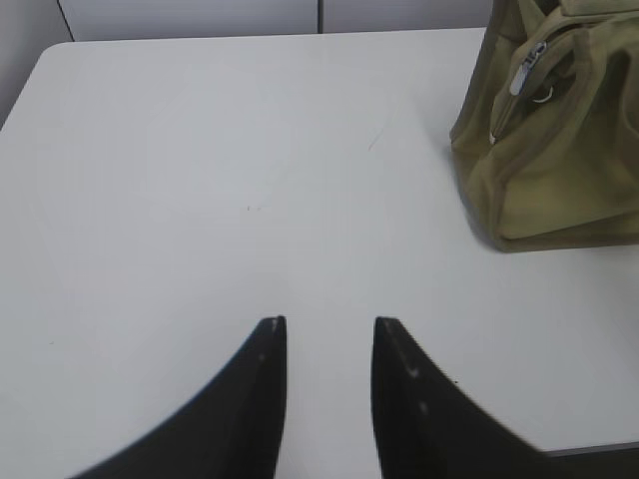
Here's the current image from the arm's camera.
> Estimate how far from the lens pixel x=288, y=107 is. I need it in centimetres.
roughly 55.6 centimetres
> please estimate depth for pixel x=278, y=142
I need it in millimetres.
roughly 515 millimetres
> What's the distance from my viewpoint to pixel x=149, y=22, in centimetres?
roughly 71.7 centimetres
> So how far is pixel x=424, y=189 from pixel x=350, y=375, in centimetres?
roughly 20.3 centimetres
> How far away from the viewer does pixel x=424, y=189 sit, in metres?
roughly 0.471 metres
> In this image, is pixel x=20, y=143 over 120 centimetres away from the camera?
no
